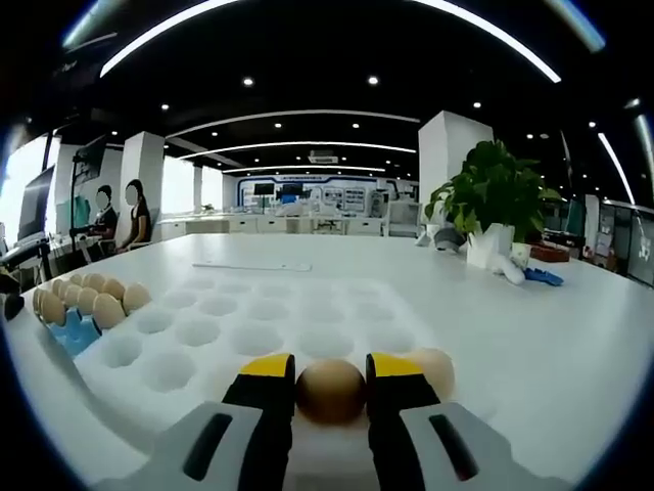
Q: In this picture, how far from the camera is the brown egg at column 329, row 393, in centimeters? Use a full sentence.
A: The distance between the lens and the brown egg at column 329, row 393 is 8.3 cm.
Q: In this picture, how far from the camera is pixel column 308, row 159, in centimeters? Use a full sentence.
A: The distance between the lens and pixel column 308, row 159 is 572.7 cm.
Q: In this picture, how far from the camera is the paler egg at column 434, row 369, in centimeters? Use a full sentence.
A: The distance between the lens and the paler egg at column 434, row 369 is 9.9 cm.
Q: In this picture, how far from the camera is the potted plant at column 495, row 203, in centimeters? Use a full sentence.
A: The distance between the lens and the potted plant at column 495, row 203 is 38.7 cm.
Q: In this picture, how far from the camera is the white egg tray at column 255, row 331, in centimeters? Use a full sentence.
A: The distance between the lens and the white egg tray at column 255, row 331 is 16.9 cm.
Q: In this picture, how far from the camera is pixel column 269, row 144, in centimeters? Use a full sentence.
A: The distance between the lens and pixel column 269, row 144 is 500.3 cm.
